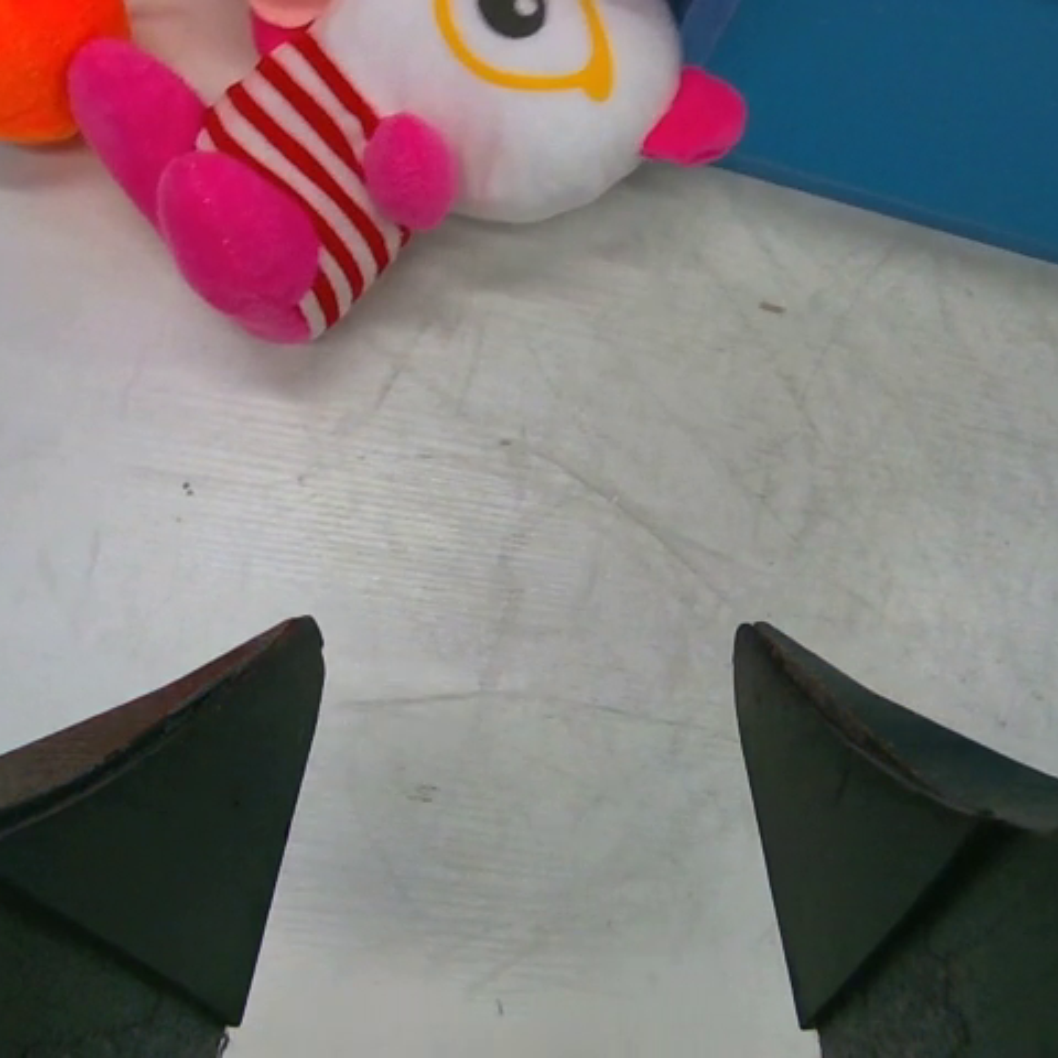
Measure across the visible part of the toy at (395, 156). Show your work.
Real size ~ 19.3 cm
Opposite edges: (136, 203), (737, 96)
Size in pixels = sqrt((737 - 136)**2 + (203 - 96)**2) = 610 px
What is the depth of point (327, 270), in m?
0.256
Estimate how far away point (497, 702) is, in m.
0.315
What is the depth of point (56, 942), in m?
0.072
